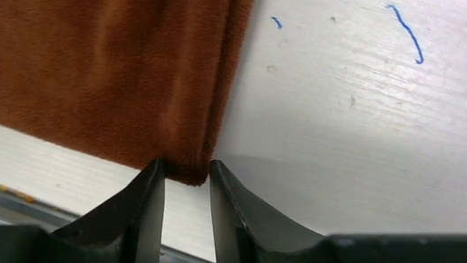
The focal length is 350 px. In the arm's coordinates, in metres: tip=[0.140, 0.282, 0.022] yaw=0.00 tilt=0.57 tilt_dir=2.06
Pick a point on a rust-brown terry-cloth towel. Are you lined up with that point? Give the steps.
Rust-brown terry-cloth towel: at (85, 28)
Where the gripper would land: (189, 164)
Error right in the image: about -0.046 m
Error up in the image: about 0.056 m
Image right, in the arm's axes = (cos(yaw), sin(yaw)) = (cos(0.00), sin(0.00)) = (1.000, 0.000)
Image up, in the arm's axes = (-sin(yaw), cos(yaw)) = (0.000, 1.000)
Move = error right * image right + error up * image up = -0.046 * (1.000, 0.000) + 0.056 * (0.000, 1.000) = (-0.046, 0.056) m
New position = tip + move = (0.140, 0.282) + (-0.046, 0.056) = (0.094, 0.338) m
Length of the move = sqrt((-0.046)^2 + 0.056^2) = 0.072 m
Lined up (within 0.02 m)? 0.072 >= 0.02, so no
